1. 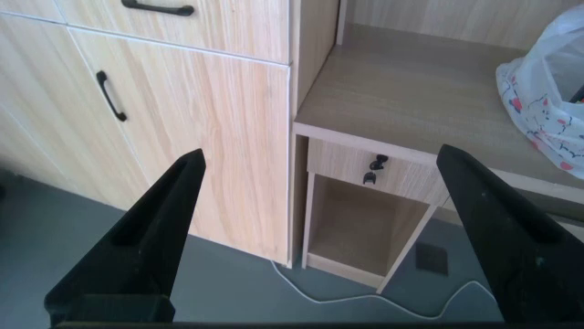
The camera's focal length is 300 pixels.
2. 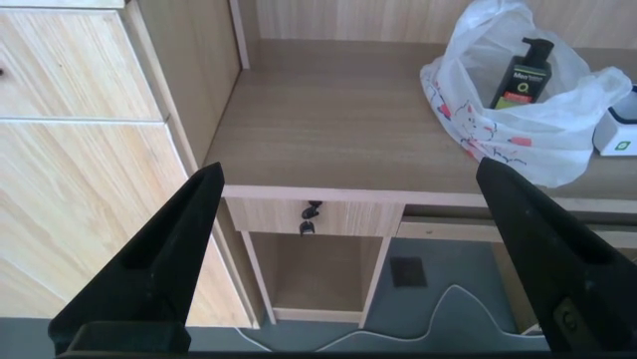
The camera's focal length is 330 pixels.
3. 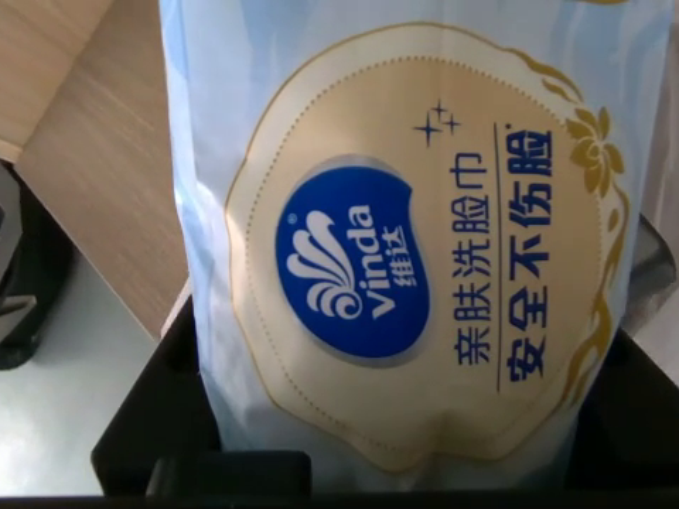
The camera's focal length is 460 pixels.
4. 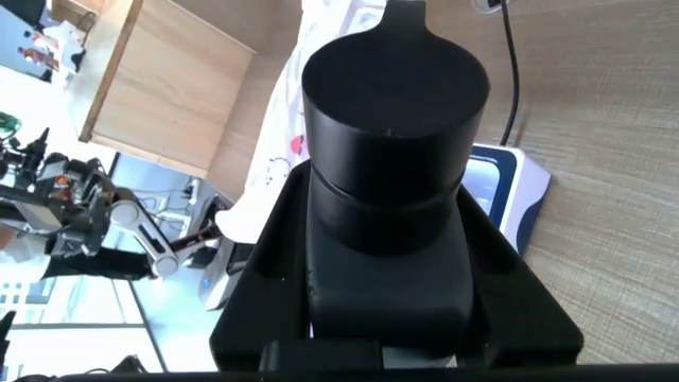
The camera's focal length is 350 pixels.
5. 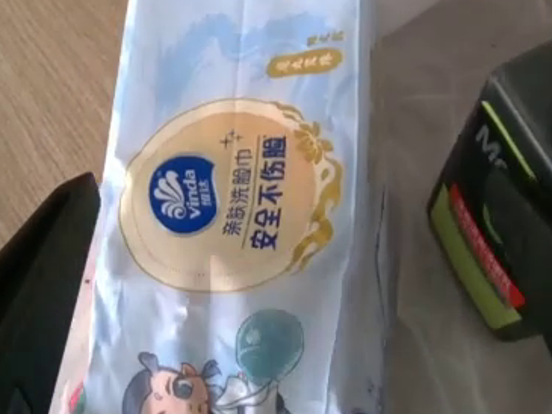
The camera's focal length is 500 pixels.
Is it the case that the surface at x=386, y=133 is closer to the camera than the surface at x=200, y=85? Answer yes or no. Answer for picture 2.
no

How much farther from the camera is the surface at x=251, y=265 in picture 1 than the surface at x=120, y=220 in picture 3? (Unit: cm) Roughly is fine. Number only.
71

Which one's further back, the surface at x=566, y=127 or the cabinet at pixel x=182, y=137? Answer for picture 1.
cabinet at pixel x=182, y=137

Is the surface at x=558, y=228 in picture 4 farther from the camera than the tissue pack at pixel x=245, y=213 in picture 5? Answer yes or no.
yes

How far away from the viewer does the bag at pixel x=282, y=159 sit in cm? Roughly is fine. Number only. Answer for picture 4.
51

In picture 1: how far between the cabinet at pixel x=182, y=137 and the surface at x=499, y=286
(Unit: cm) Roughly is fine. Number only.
70

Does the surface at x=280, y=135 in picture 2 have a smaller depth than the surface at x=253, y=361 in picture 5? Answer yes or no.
no

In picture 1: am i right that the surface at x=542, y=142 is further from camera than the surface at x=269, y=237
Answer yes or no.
no

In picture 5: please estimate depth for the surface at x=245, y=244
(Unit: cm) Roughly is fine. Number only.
14

